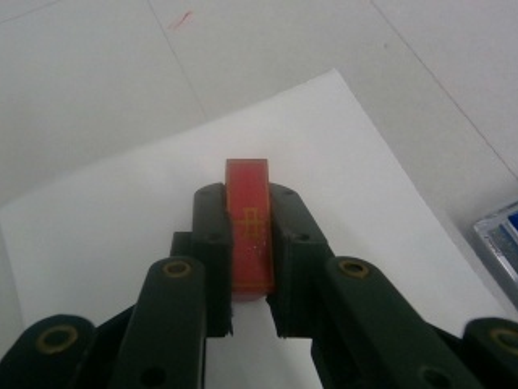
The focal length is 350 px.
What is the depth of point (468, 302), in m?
0.112
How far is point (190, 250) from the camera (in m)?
0.081
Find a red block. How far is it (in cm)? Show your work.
Location: (246, 170)
Opposite edges: (246, 158), (253, 299)
Apparent span = √((253 - 246)² + (299 - 158)²) = 141 px
True span ≈ 3.7 cm
Distance = focal length × true span / apparent span = 350 × 3.7 / 141 = 9.2 cm
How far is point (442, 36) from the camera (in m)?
0.149
